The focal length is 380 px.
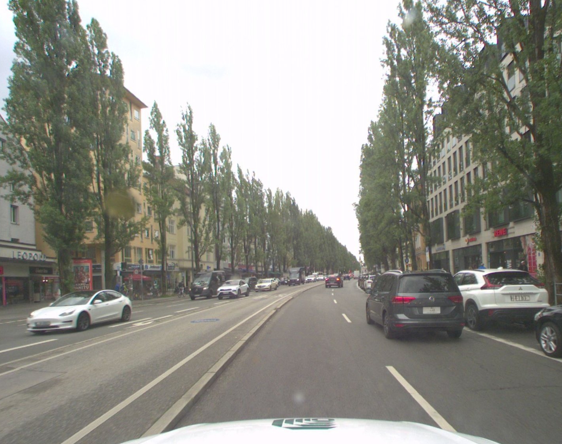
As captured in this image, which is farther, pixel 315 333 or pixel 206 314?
pixel 206 314

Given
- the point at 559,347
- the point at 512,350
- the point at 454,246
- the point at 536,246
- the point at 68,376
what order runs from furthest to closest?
the point at 454,246, the point at 536,246, the point at 512,350, the point at 559,347, the point at 68,376

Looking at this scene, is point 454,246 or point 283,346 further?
point 454,246

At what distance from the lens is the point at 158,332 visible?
34.9ft

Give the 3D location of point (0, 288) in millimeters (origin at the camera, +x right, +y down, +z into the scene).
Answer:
(-23692, 5736, 33054)

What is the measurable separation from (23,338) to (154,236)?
137ft

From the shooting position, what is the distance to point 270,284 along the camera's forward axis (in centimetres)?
4569

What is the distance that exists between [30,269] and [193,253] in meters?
18.3

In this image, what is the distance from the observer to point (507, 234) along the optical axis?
105 feet

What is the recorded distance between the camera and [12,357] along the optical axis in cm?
869

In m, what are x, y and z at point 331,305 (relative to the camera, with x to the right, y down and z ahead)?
(2.62, 4.27, 19.23)

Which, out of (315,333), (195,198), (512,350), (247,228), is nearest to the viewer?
(512,350)

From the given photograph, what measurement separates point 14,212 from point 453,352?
4580 centimetres

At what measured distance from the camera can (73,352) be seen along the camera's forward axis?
26.6 ft

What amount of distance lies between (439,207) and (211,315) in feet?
142

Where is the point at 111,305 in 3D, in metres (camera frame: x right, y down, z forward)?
(-6.76, 3.35, 15.34)

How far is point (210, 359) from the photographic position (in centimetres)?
649

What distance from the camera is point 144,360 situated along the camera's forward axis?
668 centimetres

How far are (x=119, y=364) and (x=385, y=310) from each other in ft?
19.2

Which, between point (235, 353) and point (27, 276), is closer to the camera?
point (235, 353)

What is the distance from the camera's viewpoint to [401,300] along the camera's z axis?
26.6 feet

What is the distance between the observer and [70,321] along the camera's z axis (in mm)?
13386

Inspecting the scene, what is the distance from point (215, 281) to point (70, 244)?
40.4ft
